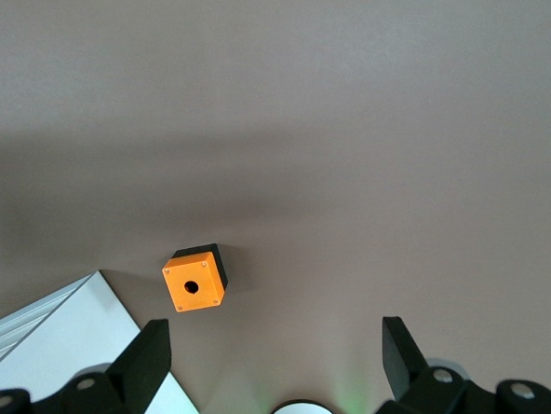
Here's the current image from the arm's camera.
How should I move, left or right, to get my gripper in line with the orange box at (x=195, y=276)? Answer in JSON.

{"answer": "left"}

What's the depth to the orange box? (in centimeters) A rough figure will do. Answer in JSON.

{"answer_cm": 54}

